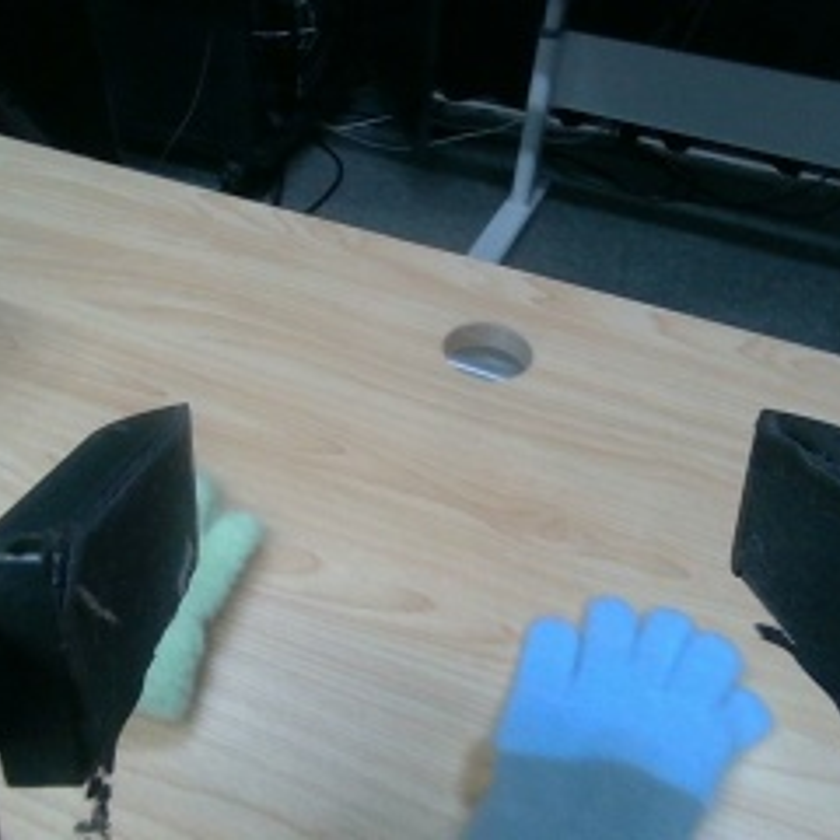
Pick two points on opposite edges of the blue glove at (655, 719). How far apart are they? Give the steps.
Actual size: about 9.9 cm
Opposite edges: (498, 719), (768, 719)
Apparent size = 768 - 498 = 270 px
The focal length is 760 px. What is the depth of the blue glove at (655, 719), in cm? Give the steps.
Depth = focal length * actual size / apparent size = 760 * 9.9 / 270 = 27.9 cm
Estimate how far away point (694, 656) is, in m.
0.284
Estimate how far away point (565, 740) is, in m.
0.260
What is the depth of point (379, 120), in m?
2.059
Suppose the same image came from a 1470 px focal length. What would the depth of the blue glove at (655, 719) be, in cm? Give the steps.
Depth = focal length * actual size / apparent size = 1470 * 9.9 / 270 = 53.9 cm
